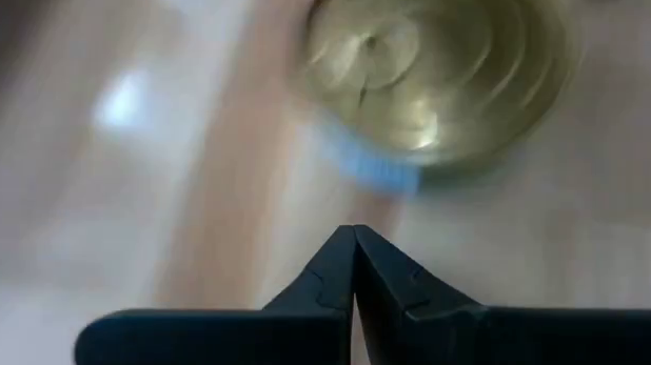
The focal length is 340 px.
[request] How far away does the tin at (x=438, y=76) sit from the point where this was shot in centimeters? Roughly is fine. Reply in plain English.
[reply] Depth: 13 centimetres.
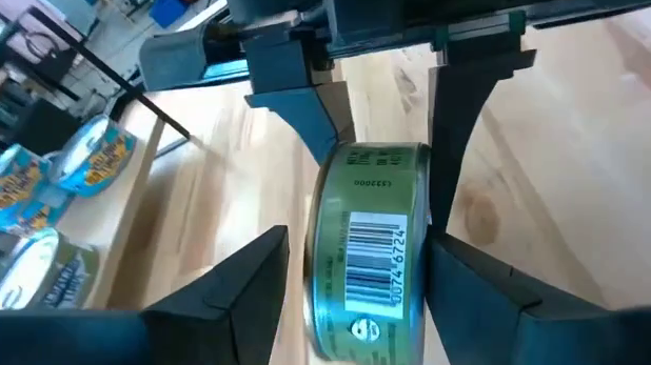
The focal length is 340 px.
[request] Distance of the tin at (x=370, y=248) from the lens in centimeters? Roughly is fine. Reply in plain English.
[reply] 9 centimetres, roughly.
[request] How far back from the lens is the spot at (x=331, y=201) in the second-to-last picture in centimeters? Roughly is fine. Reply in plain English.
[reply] That's 13 centimetres.
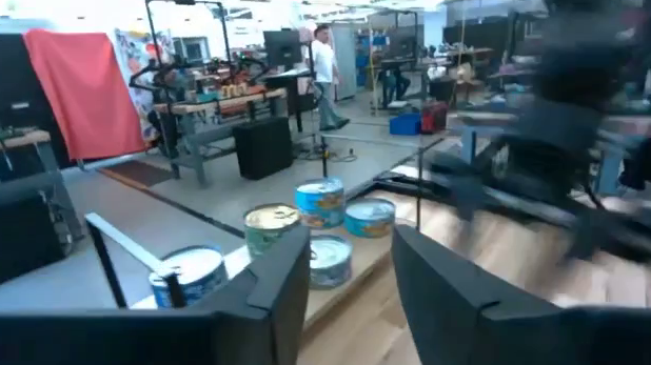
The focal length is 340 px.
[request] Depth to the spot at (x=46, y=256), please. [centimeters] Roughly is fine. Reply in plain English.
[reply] Roughly 235 centimetres from the viewpoint.
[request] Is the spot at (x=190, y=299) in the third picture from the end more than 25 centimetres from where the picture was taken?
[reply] No.
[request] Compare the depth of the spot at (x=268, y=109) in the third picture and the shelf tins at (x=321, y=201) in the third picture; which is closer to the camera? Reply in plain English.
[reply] That's the shelf tins at (x=321, y=201) in the third picture.
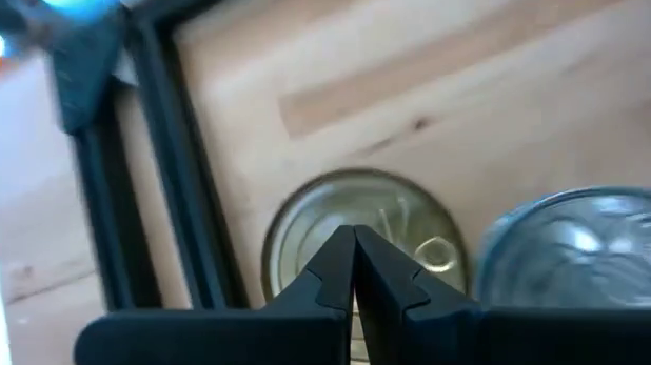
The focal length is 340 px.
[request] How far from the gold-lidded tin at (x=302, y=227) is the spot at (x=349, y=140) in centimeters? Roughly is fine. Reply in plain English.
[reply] Approximately 5 centimetres.
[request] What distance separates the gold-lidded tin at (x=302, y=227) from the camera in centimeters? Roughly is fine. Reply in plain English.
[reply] Around 16 centimetres.
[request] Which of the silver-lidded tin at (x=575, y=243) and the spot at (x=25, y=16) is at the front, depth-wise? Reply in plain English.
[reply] The closer one is the silver-lidded tin at (x=575, y=243).
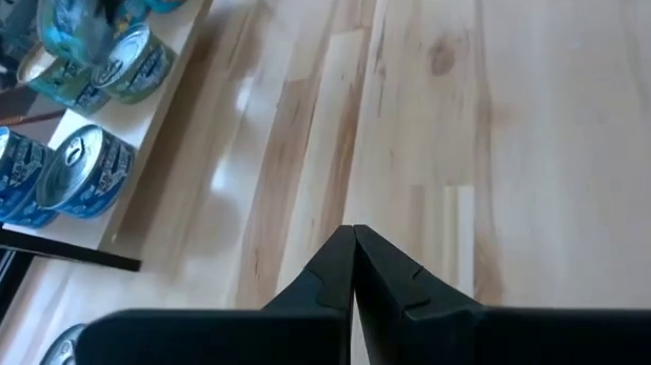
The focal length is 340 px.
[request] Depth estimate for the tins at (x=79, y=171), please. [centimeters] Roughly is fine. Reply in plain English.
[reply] Roughly 29 centimetres from the viewpoint.
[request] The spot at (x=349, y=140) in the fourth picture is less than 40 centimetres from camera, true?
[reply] Yes.
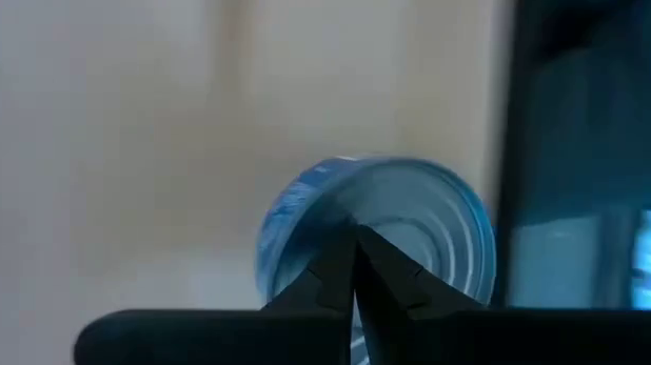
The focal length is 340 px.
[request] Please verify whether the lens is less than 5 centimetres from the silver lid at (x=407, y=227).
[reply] No.
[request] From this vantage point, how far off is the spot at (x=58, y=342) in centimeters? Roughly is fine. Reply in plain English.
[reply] That's 11 centimetres.
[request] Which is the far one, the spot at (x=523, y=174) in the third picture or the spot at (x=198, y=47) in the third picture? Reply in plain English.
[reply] The spot at (x=198, y=47) in the third picture, I'd say.
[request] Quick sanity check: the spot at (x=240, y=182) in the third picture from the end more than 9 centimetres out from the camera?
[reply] Yes.
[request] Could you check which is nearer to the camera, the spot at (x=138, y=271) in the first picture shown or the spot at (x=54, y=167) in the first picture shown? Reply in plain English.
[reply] The spot at (x=138, y=271) in the first picture shown, by the look of it.
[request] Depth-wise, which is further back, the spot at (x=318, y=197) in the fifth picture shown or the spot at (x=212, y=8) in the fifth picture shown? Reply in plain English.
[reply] The spot at (x=212, y=8) in the fifth picture shown is further away.
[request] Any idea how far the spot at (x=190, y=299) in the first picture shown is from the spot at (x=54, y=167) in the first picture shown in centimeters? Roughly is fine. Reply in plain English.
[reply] approx 9 centimetres
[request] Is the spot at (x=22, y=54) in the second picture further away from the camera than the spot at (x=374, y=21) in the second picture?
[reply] Yes.
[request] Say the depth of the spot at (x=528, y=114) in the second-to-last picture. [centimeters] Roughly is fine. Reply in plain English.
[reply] Approximately 22 centimetres.
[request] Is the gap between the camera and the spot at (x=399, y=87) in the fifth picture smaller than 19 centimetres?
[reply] No.
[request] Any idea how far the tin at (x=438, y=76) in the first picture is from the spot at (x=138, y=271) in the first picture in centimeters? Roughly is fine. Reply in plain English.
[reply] It comes to 14 centimetres.
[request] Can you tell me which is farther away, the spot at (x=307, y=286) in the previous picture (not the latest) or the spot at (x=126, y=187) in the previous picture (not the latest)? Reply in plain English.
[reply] The spot at (x=126, y=187) in the previous picture (not the latest) is further.
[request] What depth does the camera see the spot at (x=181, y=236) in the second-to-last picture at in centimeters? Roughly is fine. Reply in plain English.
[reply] It's 32 centimetres away.
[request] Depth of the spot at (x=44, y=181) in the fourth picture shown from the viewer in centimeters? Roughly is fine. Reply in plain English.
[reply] 23 centimetres, roughly.
